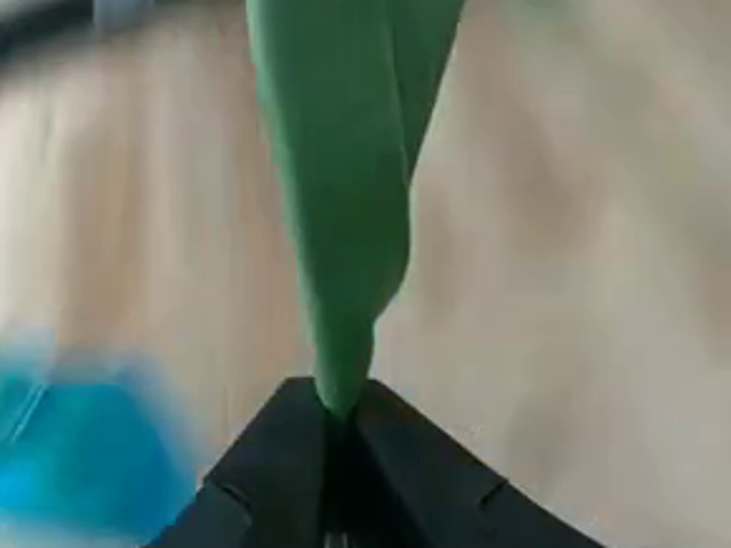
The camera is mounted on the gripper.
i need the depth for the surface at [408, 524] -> 2.8 in
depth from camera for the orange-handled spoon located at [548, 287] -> can't see any orange-handled spoon
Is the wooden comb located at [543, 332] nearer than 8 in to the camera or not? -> not visible
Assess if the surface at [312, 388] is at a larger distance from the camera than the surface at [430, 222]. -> no
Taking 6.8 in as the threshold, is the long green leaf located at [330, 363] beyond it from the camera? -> no
